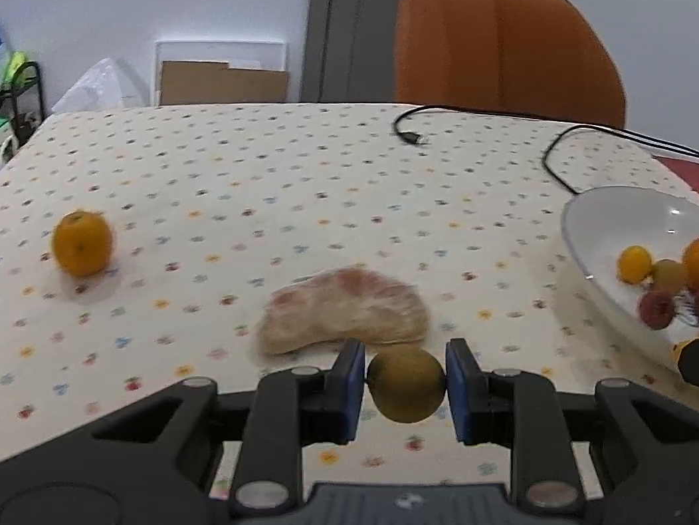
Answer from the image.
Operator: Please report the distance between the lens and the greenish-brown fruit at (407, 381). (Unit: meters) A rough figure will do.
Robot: 0.13 m.
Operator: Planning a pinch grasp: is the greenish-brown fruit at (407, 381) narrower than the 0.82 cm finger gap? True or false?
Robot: false
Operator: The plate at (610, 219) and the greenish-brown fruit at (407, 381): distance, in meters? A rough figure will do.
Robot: It's about 0.27 m.
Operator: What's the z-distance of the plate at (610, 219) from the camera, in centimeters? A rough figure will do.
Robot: Somewhere near 35 cm.
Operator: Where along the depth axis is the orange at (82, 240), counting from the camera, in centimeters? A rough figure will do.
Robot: Looks like 23 cm.
